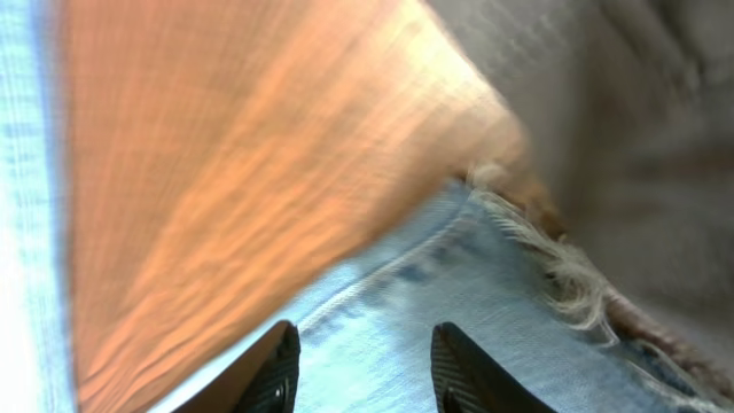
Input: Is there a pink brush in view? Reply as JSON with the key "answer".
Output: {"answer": "no"}
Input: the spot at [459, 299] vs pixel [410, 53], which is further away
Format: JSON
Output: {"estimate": "spot at [459, 299]"}
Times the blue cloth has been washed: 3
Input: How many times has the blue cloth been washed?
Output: The blue cloth has been washed 3 times.
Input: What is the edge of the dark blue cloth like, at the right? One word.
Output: Frayed
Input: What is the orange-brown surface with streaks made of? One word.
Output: Wood
